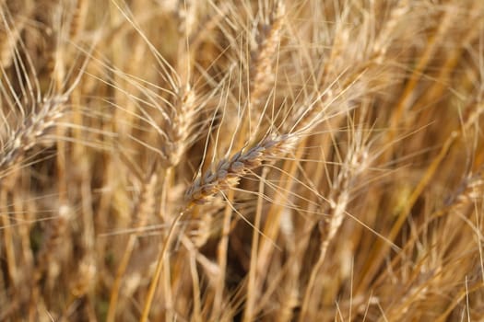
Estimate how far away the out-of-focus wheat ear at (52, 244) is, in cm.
89.3
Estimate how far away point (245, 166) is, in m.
0.720
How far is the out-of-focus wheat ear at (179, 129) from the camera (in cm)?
77.1
